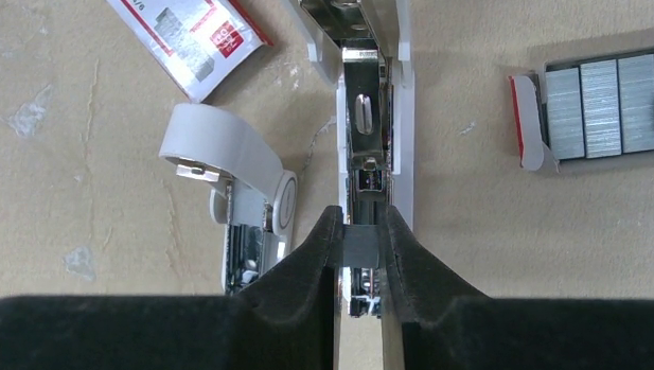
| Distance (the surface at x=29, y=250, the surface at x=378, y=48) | 20.2 centimetres. |
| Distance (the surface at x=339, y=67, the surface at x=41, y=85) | 14.3 centimetres. |
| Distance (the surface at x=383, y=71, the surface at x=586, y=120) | 8.2 centimetres. |
